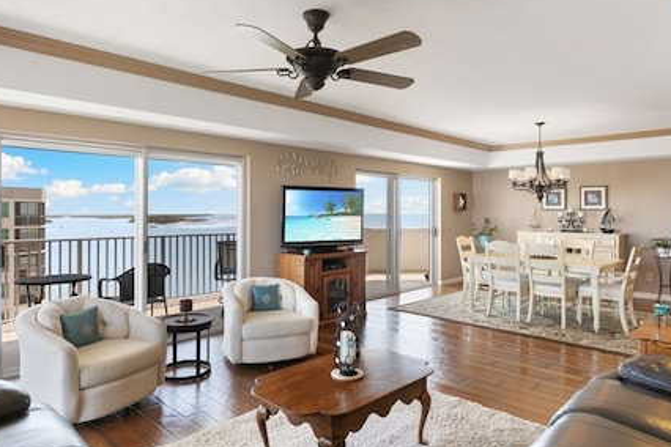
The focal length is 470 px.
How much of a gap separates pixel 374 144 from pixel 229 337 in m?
3.10

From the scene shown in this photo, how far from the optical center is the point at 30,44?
3.15 m

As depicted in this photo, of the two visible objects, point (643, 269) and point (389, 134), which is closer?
point (389, 134)

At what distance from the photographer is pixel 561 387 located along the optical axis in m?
3.53

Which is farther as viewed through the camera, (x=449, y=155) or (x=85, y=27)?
(x=449, y=155)

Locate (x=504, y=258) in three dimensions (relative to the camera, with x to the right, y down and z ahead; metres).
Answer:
(1.96, 0.41, 5.47)

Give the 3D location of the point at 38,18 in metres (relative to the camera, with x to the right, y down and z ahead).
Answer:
(-1.82, -1.26, 2.82)

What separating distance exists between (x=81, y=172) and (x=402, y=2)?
3257 mm

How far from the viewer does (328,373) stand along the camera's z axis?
2.60 metres

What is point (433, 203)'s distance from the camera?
27.7 feet

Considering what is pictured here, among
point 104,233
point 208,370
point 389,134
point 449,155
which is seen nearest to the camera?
point 208,370

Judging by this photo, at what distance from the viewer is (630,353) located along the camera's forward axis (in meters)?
4.29

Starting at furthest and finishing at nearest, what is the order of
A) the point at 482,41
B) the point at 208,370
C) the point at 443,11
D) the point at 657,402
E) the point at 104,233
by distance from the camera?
the point at 104,233 → the point at 208,370 → the point at 482,41 → the point at 443,11 → the point at 657,402

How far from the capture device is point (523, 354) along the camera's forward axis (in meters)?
4.30

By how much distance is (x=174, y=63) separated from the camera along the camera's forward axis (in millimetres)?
3759

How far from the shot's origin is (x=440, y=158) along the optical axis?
23.5 ft

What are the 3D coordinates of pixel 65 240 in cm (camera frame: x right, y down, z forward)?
(-267, 16, 461)

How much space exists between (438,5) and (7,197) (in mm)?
3611

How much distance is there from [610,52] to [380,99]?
7.18ft

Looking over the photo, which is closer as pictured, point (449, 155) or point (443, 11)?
point (443, 11)

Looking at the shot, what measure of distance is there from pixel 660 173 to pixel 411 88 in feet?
16.3

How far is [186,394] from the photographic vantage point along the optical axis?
3.41 meters

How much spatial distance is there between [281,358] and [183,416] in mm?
1045
